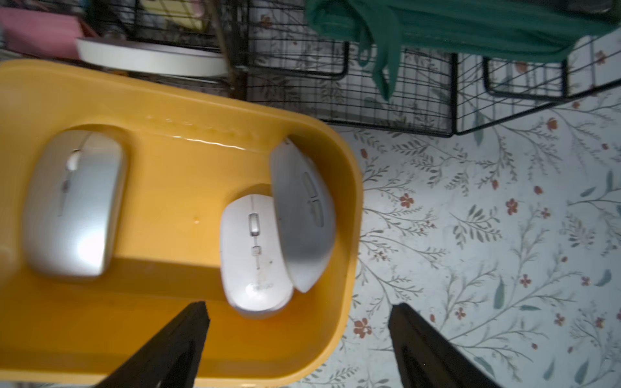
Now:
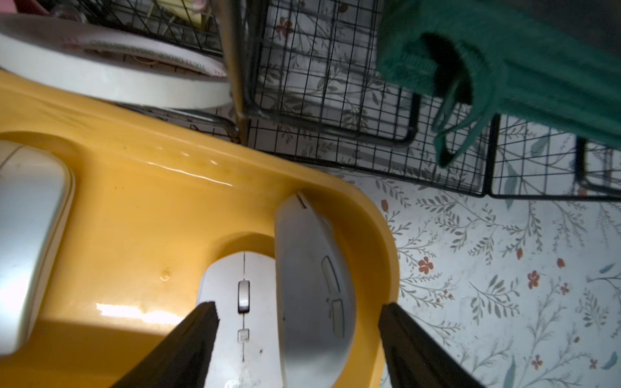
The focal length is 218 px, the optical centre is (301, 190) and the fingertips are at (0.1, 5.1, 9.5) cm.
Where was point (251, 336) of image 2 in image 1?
[262, 251]
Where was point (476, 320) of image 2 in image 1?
[460, 245]
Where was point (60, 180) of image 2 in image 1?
[117, 153]
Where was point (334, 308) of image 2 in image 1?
[314, 206]
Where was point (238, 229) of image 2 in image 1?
[246, 181]
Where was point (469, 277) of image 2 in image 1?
[448, 208]
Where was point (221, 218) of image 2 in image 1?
[232, 174]
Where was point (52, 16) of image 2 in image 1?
[103, 37]
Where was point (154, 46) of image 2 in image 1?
[171, 48]
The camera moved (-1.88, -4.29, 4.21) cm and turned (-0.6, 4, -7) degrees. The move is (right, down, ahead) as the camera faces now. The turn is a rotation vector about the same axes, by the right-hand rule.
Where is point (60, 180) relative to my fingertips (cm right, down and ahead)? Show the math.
Same point in image 1: (117, 153)
Lens distortion: small
Without the rotation = (117, 153) rotated by (0.6, -4, 7) degrees = (95, 124)
Parallax in y = 124 - 180 = -56 px
Pixels from centre = 124 - 190 = -66 px
Depth = (focal length * move down - pixels from centre * move ahead) / parallax = (218 * (-4.29) - (-66) * 4.21) / (-56) = (-935.22 - (-277.86)) / (-56) = -657.36 / (-56) = 11.7 cm
Right of the camera = (x - centre x) * depth / focal length = (60 - 301) * 11.7 / 218 = -12.9 cm
Down from the camera = (y - centre y) * depth / focal length = (180 - 190) * 11.7 / 218 = -0.5 cm
From the fingertips = (right, down, depth) - fingertips = (-12.9, -0.5, 11.7) - (0.1, 5.1, 9.5) = (-13.0, -5.6, 2.2) cm
Is that point where the fingertips would close? no
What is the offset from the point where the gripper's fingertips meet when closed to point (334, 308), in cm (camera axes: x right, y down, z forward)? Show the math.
Same point in image 1: (314, 206)
Lens distortion: small
Without the rotation = (314, 206) rotated by (0.6, -4, 7) degrees = (297, 204)
Parallax in y = 204 - 308 = -104 px
Pixels from centre = 204 - 190 = 14 px
Depth = (focal length * move down - pixels from centre * move ahead) / parallax = (218 * (-4.29) - 14 * 4.21) / (-104) = (-935.22 - 58.94) / (-104) = -994.16 / (-104) = 9.6 cm
Right of the camera ≈ 1.4 cm
Down from the camera ≈ 4.8 cm
From the fingertips = (right, down, depth) - fingertips = (1.4, 4.8, 9.6) - (0.1, 5.1, 9.5) = (1.3, -0.3, 0.1) cm
Is that point where the fingertips would close? yes
